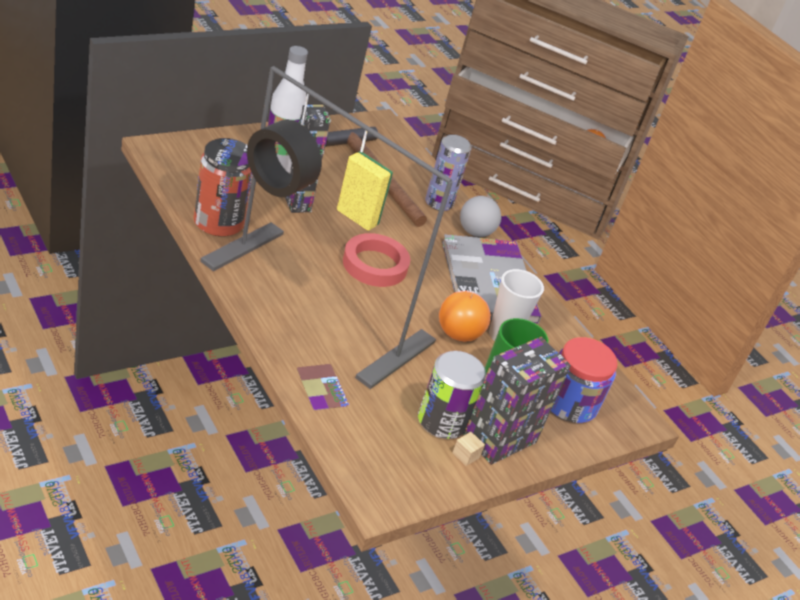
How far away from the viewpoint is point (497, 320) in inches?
69.27

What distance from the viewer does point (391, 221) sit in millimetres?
1967

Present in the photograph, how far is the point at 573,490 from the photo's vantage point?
2609 millimetres

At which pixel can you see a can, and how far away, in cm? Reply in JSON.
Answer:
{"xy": [451, 394], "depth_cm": 153.8}

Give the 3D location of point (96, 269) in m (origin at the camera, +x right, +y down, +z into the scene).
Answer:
(-0.634, -0.064, 2.345)

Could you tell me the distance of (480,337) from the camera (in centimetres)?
178.4

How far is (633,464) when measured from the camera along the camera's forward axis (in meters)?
2.717

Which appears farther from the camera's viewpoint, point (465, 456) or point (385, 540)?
point (465, 456)

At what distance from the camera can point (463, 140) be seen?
196.5 cm

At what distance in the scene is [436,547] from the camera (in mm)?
2396

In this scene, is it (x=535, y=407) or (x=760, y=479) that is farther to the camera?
(x=760, y=479)

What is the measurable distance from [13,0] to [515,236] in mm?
1518

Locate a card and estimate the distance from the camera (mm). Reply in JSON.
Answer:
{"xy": [322, 387], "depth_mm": 1621}

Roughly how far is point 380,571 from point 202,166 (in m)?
0.986

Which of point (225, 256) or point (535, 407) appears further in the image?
point (225, 256)

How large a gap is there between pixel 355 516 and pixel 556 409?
381 mm

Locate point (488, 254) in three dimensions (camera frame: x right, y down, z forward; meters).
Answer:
(0.152, -0.078, 1.929)

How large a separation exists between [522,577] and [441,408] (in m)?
0.958

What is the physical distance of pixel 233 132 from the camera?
6.786 feet
